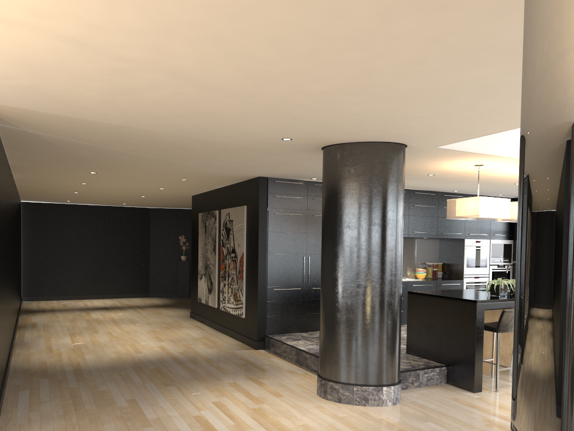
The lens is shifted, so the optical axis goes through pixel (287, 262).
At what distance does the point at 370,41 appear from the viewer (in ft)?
8.52

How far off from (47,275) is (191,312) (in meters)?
5.37

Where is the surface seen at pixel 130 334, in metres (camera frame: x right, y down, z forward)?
(-2.84, 1.30, 9.01)

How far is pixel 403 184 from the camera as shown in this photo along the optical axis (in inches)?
205

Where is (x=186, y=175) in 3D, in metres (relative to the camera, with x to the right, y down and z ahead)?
(-1.58, -1.38, 7.79)

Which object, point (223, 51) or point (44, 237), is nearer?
point (223, 51)

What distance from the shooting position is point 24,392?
5439 millimetres

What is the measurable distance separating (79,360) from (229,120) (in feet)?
14.6

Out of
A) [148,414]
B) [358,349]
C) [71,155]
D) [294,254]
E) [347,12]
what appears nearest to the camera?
[347,12]

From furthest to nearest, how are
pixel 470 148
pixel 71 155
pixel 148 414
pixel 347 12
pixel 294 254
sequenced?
pixel 294 254
pixel 71 155
pixel 470 148
pixel 148 414
pixel 347 12

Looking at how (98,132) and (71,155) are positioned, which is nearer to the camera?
(98,132)

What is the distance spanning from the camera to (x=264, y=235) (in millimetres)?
7828

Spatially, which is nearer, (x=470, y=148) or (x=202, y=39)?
(x=202, y=39)

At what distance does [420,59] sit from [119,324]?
28.6ft

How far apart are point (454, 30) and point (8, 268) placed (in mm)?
6253

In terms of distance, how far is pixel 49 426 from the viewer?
4.46 metres

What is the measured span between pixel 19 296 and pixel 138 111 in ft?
30.2

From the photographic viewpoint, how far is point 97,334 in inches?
351

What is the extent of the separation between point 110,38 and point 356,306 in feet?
11.3

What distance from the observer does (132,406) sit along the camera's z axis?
5050 mm

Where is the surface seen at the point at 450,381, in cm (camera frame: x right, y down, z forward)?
(198, 144, 601)

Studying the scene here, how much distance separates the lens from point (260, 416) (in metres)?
4.82

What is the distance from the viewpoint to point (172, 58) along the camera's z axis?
2868 millimetres
